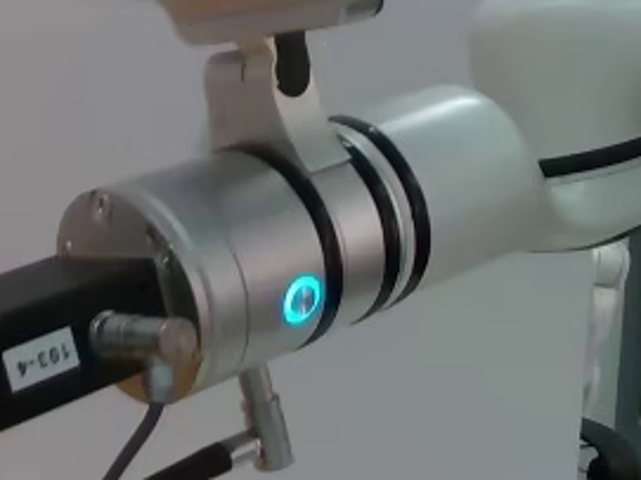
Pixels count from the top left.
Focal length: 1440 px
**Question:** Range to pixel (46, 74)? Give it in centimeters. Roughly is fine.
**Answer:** 81 cm

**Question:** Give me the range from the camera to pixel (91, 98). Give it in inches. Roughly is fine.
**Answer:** 32 in

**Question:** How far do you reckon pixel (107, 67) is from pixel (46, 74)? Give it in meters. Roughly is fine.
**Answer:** 0.03 m

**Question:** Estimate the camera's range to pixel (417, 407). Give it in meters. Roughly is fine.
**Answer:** 0.79 m

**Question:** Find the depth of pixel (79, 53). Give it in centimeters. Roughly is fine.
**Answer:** 81 cm

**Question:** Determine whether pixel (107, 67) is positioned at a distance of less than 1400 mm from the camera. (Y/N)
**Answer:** Y

